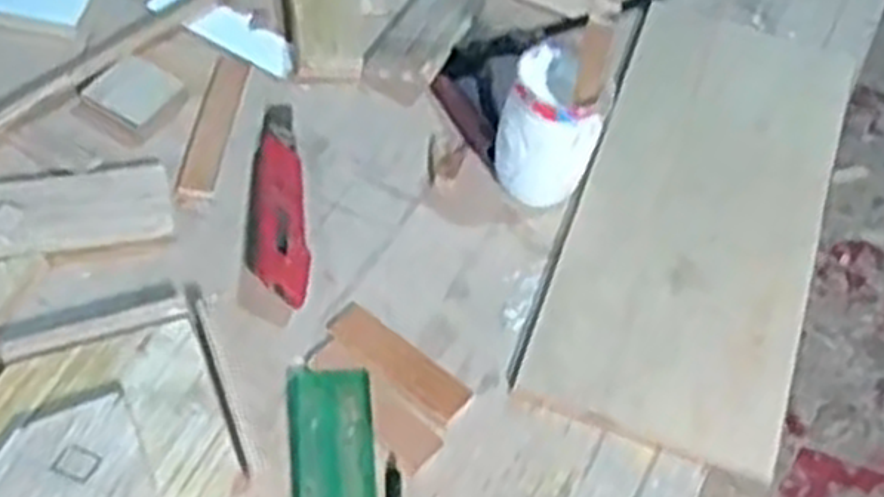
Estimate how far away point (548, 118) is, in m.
0.67
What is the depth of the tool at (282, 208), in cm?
70.6
